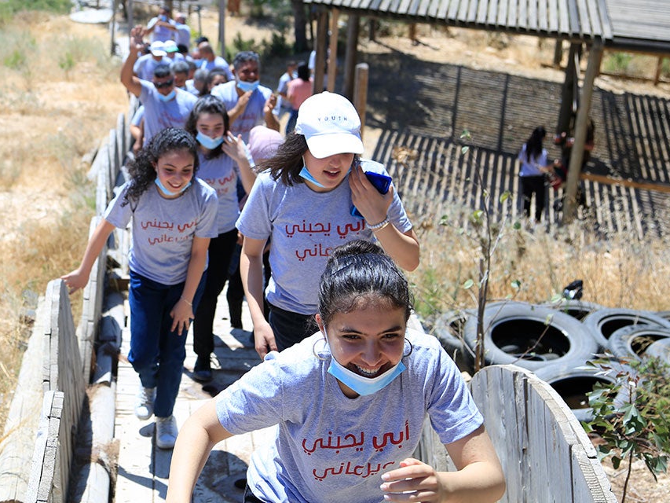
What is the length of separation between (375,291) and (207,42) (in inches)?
456

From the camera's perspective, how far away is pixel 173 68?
7944 mm

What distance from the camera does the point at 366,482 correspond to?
247cm

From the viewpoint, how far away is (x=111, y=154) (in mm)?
8284

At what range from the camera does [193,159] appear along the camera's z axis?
4.18 metres

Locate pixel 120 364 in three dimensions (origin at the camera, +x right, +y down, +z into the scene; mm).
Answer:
(-1348, 709, 5314)

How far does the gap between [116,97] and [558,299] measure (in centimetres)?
1438

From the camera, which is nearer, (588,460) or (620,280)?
(588,460)

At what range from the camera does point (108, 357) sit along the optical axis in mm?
5361

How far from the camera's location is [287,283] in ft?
11.7

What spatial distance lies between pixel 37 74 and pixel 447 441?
18.3m

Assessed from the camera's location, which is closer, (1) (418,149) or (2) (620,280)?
(2) (620,280)

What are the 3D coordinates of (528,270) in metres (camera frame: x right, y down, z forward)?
(1.74, 0.17, 7.63)

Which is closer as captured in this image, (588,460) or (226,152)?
(588,460)

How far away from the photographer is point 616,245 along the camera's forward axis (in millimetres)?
8660

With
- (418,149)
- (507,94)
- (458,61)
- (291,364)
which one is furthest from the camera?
(458,61)

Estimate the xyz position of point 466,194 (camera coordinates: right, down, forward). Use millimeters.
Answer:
(2115, -912, 13536)

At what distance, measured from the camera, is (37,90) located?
57.2ft

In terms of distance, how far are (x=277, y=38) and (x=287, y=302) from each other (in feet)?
70.9

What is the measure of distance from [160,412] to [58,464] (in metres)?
0.99

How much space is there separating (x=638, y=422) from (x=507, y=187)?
37.3ft

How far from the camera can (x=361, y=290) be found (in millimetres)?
2273

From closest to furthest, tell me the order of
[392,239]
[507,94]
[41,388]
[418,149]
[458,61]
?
[392,239] → [41,388] → [418,149] → [507,94] → [458,61]
